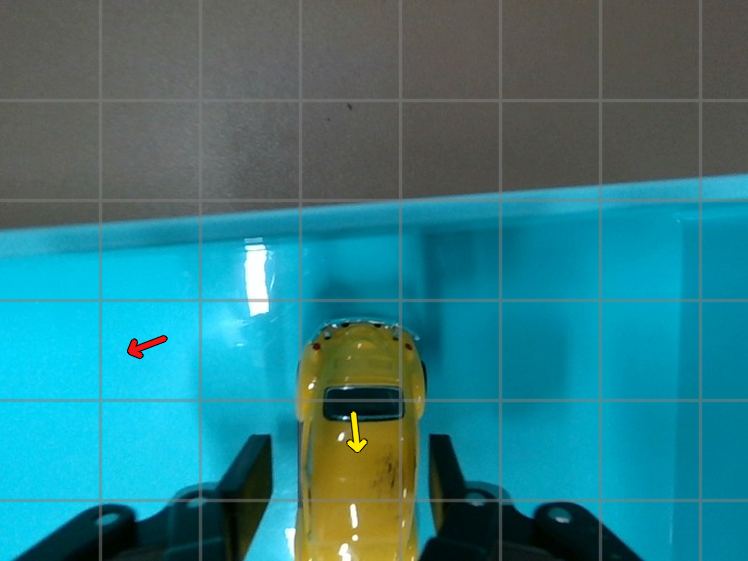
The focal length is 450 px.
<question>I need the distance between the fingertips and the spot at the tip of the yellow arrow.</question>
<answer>about 0.029 metres</answer>
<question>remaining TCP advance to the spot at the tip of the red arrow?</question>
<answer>about 0.010 metres</answer>
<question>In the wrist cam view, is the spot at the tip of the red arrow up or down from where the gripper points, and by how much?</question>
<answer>up 0.037 metres</answer>
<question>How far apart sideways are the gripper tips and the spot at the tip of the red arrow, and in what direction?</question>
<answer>left 0.084 metres</answer>
